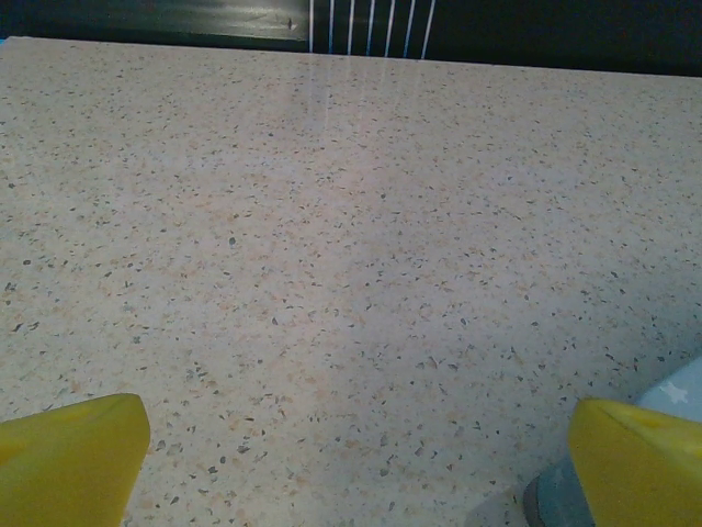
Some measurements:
Query: Does the hand's line of travel pass the tin near 680,390 at a distance of 50 mm or less? (yes/no)
Result: No.
Query: What's the approach-axis offset to the tin near 680,390 from the fingertips? Answer in millimetres.
Result: 14 mm.
